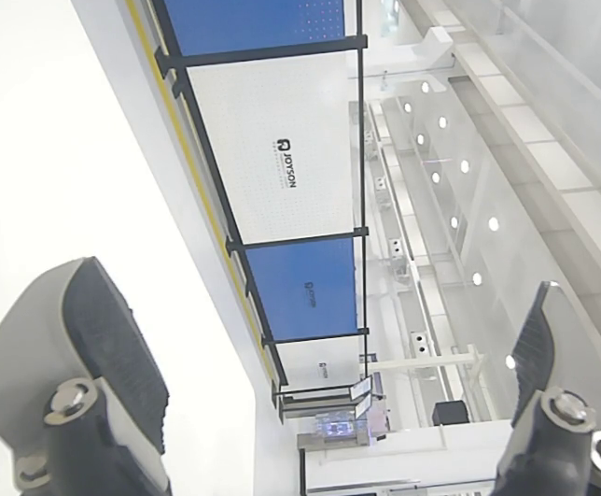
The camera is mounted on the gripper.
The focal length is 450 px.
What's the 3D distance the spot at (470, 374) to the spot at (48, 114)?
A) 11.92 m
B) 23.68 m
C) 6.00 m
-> C
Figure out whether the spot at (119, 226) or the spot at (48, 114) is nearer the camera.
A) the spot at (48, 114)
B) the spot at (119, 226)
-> A
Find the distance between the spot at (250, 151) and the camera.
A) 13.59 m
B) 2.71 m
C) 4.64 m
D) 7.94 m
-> B
